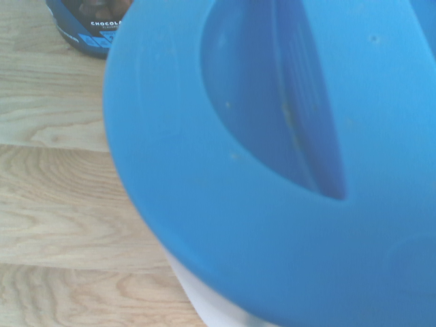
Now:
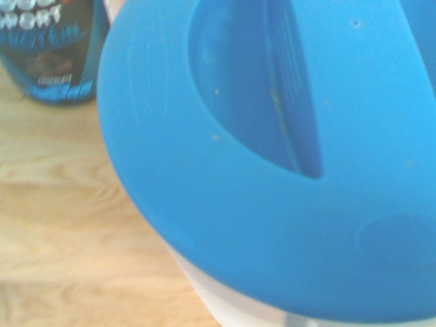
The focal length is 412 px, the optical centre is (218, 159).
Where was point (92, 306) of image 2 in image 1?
[155, 302]
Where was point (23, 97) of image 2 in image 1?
[69, 49]
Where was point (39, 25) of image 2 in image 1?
out of view
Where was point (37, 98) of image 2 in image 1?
[87, 48]
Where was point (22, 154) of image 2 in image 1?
[68, 116]
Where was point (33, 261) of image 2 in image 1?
[83, 243]
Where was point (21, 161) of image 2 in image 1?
[67, 124]
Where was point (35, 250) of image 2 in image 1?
[85, 230]
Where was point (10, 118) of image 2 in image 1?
[54, 72]
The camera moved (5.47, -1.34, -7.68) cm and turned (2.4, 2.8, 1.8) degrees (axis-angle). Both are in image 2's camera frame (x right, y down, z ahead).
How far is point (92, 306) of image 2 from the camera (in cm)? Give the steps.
In image 1: (155, 302)
Lens distortion: small
With the camera's turn undone = (155, 302) rotated by (-2.4, -2.8, -1.8) degrees = (138, 325)
Disparity in x = 138 - 92 = 46 px
Pixels from centre = 138 - 218 = -80 px
Depth = (focal length * move right - pixels from centre * move ahead) / disparity = (412 * 5.47 - (-80) * (-7.68)) / 46 = (2253.64 - 614.4) / 46 = 1639.24 / 46 = 35.6 cm
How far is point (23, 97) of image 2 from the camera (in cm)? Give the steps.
In image 1: (69, 49)
Lens distortion: small
With the camera's turn undone = (69, 49) rotated by (-2.4, -2.8, -1.8) degrees = (44, 70)
Disparity in y = 70 - 97 = -27 px
Pixels from centre = 70 - 159 = -89 px
Depth = (focal length * move down - pixels from centre * move ahead) / disparity = (412 * (-1.34) - (-89) * (-7.68)) / (-27) = (-552.08 - 683.52) / (-27) = -1235.6 / (-27) = 45.8 cm
